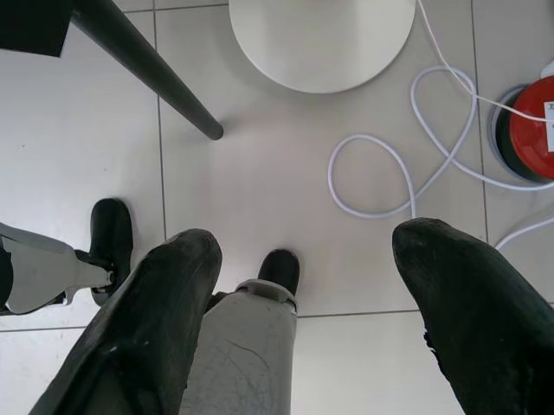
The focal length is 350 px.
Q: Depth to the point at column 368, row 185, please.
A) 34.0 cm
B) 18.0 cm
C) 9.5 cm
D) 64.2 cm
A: D
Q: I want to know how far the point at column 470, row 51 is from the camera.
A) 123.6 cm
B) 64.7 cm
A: B
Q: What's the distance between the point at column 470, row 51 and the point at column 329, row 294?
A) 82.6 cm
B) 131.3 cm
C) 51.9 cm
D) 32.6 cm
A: C
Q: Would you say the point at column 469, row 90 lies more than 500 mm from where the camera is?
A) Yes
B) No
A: A
